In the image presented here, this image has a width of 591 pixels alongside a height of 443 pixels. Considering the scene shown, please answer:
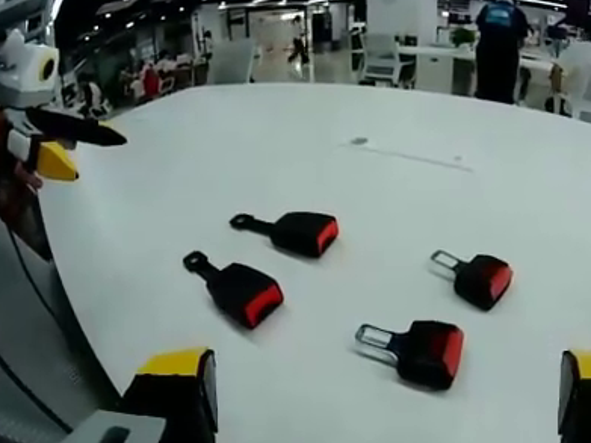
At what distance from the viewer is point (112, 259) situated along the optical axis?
0.439 metres

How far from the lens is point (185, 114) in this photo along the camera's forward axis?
1.208 m

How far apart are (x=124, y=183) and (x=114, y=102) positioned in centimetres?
380.2

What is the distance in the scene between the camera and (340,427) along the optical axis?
206mm

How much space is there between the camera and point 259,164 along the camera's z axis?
0.669 metres

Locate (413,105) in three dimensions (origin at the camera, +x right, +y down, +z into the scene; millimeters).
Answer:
(390, -404, 991)

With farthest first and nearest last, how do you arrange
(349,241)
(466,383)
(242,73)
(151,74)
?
1. (151,74)
2. (242,73)
3. (349,241)
4. (466,383)

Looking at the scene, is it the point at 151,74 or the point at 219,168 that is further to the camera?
the point at 151,74

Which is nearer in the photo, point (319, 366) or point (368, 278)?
point (319, 366)

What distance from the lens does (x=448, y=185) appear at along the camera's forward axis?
1.619ft

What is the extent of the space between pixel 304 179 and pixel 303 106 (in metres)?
0.565

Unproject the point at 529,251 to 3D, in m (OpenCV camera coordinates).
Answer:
(0.290, 0.041, 0.321)

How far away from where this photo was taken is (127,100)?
3.559 metres

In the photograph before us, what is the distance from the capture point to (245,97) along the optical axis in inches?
50.22

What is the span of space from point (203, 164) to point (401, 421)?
0.655 metres

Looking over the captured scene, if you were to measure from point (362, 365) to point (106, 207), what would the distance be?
0.600 meters

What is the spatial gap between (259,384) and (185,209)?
367 mm

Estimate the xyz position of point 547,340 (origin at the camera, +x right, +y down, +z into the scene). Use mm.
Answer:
(228, 118, 215)

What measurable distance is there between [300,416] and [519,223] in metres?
0.384

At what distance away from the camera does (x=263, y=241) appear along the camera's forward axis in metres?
0.428

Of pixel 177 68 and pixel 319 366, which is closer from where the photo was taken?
pixel 319 366

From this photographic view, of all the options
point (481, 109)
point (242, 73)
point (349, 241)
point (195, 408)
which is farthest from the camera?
point (242, 73)

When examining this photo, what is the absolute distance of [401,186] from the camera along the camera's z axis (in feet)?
1.661
